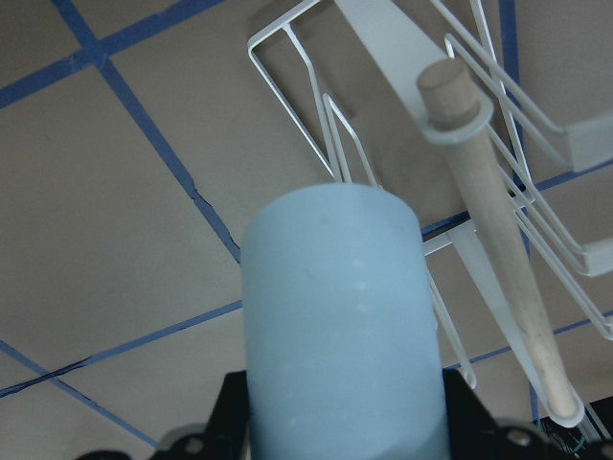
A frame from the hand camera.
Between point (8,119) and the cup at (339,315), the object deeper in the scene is point (8,119).
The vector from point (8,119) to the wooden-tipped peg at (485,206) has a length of eleven inches.
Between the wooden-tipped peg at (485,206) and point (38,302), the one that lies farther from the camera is point (38,302).
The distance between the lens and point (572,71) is twelve inches.
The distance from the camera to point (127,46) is ten inches.
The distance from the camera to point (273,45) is ten inches.
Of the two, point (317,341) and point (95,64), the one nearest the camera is point (317,341).
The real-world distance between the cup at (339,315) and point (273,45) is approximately eight inches.
